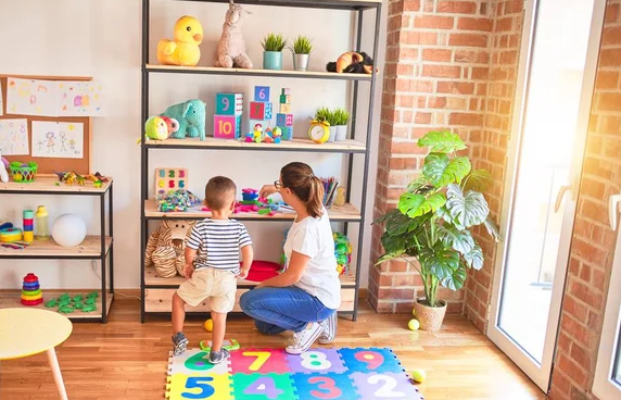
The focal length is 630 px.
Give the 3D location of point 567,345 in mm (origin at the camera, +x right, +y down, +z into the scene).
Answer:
(1121, 633, 2769)

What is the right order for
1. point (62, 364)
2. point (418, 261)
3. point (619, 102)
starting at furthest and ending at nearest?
point (418, 261) → point (62, 364) → point (619, 102)

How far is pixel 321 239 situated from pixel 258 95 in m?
0.96

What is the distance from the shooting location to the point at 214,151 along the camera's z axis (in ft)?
12.0

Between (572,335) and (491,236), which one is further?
(491,236)

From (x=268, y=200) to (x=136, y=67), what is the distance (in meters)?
1.04

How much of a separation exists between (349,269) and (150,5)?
186 cm

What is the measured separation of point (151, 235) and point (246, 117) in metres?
0.86

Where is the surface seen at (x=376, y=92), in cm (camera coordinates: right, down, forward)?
(39, -63, 375)

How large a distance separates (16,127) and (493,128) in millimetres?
2608

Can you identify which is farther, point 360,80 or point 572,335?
point 360,80

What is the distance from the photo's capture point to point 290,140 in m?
3.51

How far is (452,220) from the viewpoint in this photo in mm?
3120

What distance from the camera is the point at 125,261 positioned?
12.2 ft

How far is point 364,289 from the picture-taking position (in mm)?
3971

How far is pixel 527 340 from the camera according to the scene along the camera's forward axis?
127 inches

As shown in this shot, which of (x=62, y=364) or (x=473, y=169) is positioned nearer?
(x=62, y=364)

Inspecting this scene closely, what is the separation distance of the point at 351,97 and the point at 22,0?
1861 mm

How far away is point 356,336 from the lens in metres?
3.41

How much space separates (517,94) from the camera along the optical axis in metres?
3.26

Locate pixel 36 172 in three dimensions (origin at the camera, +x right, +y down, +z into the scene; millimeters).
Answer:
(-1487, -150, 3422)

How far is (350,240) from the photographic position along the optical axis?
3.93 metres

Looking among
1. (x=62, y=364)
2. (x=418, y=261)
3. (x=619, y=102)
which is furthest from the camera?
(x=418, y=261)
